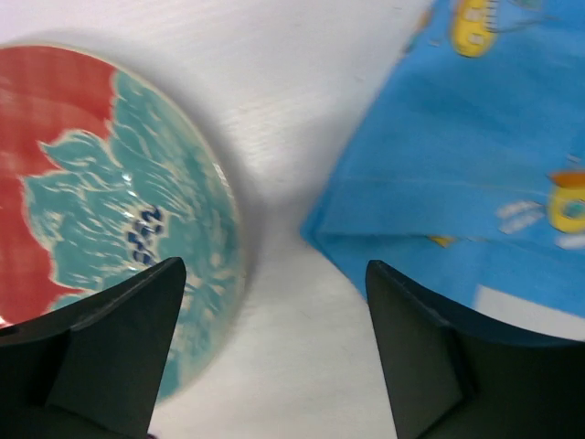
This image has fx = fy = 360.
between point (144, 393) and point (301, 191) which is further from camera
Options: point (144, 393) | point (301, 191)
point (301, 191)
Camera distance of the red-and-teal plate near (101, 182)?
Options: 4in | 8in
8in
Depth reading at point (538, 230)?
Options: 4in | 14in | 8in
8in
